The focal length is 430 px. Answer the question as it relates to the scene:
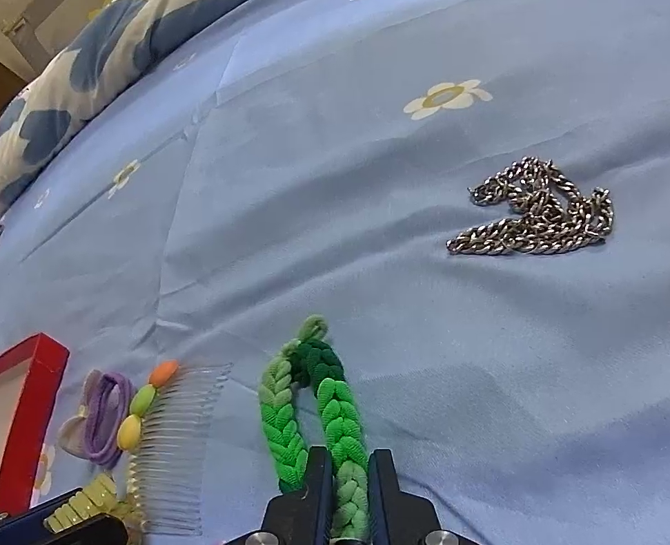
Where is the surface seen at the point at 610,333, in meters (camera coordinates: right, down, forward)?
(0.086, 0.015, 0.112)

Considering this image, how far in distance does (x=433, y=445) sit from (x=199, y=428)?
0.329 ft

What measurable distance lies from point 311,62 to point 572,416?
336mm

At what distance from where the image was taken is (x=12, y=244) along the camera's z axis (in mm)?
583

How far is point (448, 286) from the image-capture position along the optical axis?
15.2 cm

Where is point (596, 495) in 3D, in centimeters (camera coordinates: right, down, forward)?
(7.0, 5.6, 8.6)

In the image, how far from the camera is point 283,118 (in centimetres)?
29.1

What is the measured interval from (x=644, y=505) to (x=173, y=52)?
874 mm

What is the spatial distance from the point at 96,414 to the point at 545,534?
205 millimetres

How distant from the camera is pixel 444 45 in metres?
0.264

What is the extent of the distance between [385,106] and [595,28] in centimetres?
16.1

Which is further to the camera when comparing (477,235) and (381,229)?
(381,229)

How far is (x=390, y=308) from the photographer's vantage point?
0.158 meters

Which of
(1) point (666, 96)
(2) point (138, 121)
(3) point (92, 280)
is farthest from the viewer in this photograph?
(2) point (138, 121)

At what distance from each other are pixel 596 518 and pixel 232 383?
0.145m

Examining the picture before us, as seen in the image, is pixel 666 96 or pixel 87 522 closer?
pixel 87 522

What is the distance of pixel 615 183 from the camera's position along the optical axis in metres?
0.143

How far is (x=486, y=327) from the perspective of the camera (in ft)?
0.442

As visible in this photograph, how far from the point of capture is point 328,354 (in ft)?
0.483

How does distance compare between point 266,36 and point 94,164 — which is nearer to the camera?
point 266,36

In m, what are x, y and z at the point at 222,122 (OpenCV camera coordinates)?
(-0.096, -0.132, 0.343)

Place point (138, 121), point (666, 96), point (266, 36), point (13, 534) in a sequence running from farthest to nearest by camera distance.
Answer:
point (138, 121), point (266, 36), point (666, 96), point (13, 534)

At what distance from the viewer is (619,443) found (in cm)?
9.1
